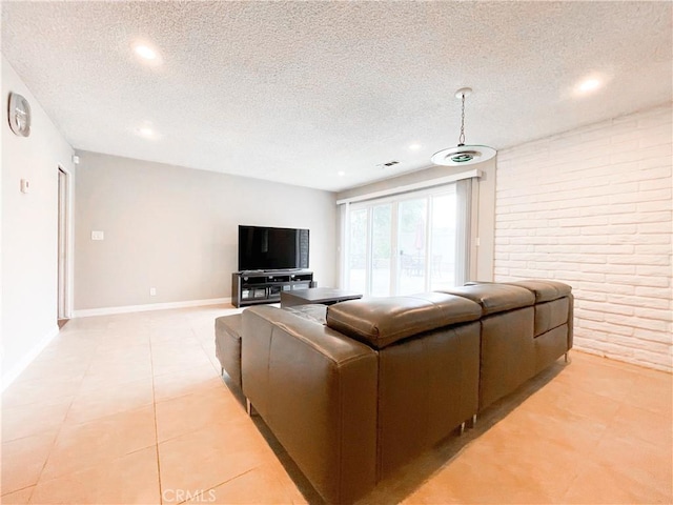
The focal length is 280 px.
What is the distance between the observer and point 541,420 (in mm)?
1736

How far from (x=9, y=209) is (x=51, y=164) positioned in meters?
1.24

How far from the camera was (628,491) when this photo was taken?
48.5 inches

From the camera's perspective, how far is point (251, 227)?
5.09 metres

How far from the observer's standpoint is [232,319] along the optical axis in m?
2.24

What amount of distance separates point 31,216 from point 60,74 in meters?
1.23

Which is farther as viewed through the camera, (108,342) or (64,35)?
(108,342)

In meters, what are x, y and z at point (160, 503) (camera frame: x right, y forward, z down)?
(-0.71, 1.13, 1.01)

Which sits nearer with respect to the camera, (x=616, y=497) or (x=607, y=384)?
(x=616, y=497)

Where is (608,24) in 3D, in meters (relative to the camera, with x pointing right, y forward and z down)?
(1.60, 1.65, -1.34)

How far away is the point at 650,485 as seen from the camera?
1.27 m

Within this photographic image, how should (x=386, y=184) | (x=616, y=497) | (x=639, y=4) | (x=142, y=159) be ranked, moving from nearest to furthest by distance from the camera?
(x=616, y=497) → (x=639, y=4) → (x=142, y=159) → (x=386, y=184)

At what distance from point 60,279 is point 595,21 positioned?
5.86m

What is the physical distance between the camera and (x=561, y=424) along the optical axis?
1695 millimetres

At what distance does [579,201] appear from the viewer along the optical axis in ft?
9.93

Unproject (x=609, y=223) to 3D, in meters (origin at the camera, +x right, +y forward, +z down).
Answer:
(2.74, 2.82, -0.29)

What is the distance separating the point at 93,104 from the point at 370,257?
15.2 feet

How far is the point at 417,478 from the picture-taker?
1.28 m

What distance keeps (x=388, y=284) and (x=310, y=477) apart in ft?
14.8

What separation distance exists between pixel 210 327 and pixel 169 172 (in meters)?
2.74

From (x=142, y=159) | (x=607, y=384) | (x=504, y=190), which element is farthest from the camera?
(x=142, y=159)

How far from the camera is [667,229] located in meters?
2.51

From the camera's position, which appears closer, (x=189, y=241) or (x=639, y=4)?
(x=639, y=4)
